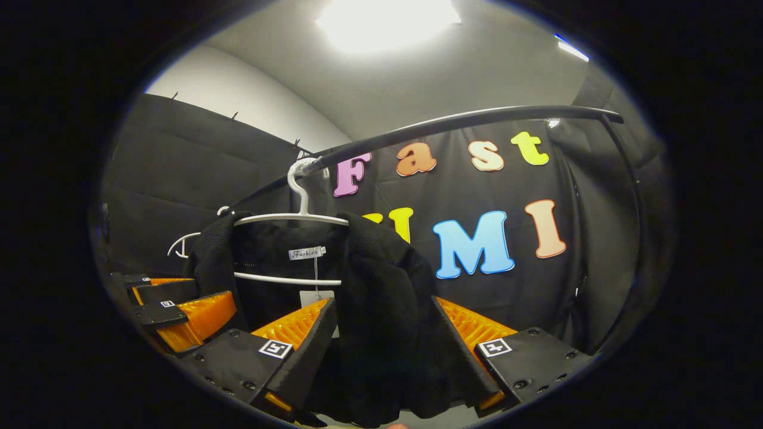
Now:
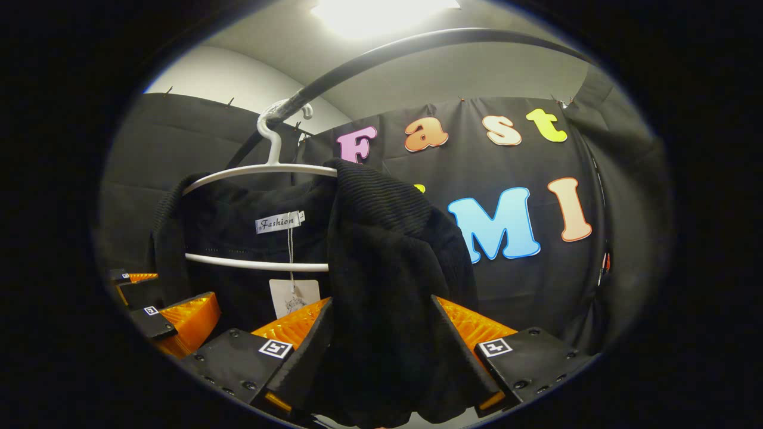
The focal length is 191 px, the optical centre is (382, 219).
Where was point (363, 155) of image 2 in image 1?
[358, 177]
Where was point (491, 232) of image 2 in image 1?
[470, 250]
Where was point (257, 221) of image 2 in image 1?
[290, 251]
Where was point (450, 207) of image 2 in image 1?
[435, 228]
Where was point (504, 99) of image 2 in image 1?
[492, 124]
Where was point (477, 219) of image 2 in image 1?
[459, 239]
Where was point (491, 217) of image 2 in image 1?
[471, 237]
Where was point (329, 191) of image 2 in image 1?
[342, 234]
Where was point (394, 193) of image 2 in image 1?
[384, 239]
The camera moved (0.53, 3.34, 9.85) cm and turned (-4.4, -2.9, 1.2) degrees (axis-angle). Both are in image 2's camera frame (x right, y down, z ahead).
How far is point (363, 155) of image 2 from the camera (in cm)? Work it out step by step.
Same point in image 1: (358, 177)
Lens distortion: too large to triangulate
Depth by eye ≈ 103.1 cm
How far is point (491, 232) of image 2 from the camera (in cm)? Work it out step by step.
Same point in image 1: (470, 250)
Lens distortion: too large to triangulate
Depth by eye ≈ 63.5 cm
